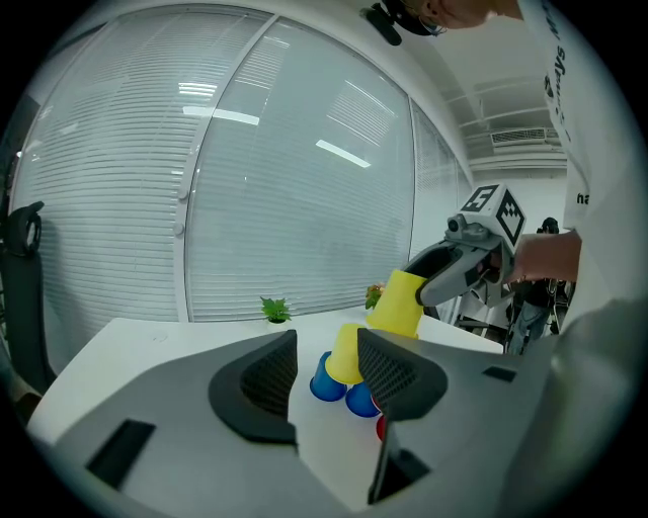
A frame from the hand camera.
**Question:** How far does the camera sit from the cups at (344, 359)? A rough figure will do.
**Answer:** approx. 196 millimetres

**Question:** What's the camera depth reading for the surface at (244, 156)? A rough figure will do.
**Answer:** approx. 394 millimetres

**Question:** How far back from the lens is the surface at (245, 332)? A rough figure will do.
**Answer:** approx. 386 millimetres

